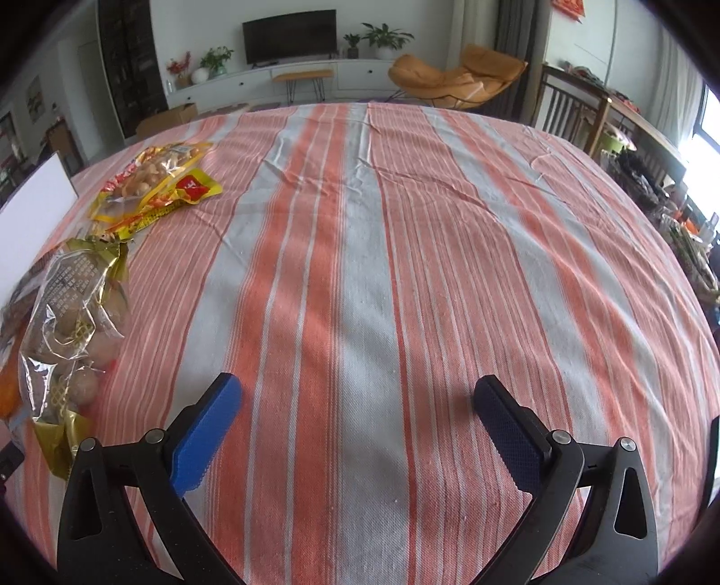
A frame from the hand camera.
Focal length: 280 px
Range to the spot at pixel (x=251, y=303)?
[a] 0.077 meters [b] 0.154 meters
b
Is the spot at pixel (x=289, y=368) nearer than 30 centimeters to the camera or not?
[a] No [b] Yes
b
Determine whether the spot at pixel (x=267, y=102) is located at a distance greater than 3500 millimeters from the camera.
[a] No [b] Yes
a
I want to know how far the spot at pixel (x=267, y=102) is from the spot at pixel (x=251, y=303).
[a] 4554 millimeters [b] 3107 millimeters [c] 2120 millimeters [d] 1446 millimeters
b
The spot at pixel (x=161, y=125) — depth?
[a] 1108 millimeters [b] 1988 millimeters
b
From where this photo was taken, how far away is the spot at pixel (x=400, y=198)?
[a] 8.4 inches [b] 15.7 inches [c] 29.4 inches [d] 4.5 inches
a
